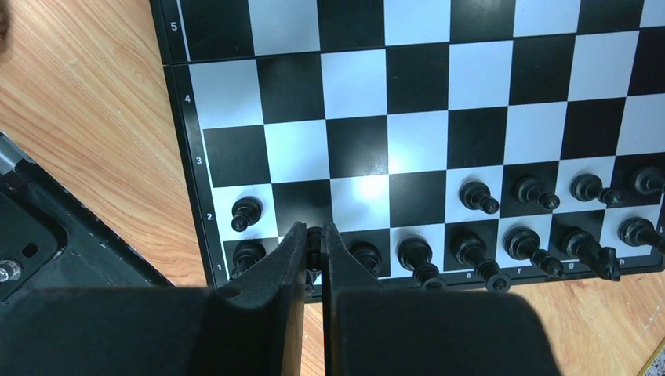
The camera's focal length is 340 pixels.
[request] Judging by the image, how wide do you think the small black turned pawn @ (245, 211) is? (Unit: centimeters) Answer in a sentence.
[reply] A gripper closing on the small black turned pawn @ (245, 211) needs an opening of about 1.5cm.
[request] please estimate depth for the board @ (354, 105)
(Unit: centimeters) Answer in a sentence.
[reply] In this image, the depth of the board @ (354, 105) is roughly 17.0cm.
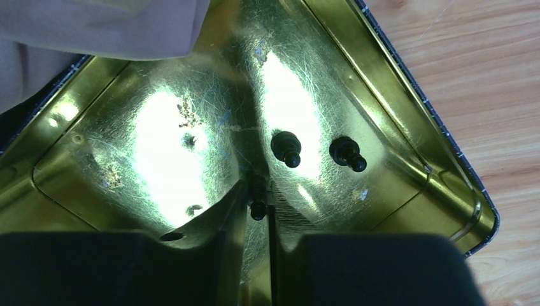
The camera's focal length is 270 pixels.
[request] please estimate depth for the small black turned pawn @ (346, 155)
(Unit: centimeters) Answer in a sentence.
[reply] In this image, the depth of the small black turned pawn @ (346, 155) is roughly 14.7cm.
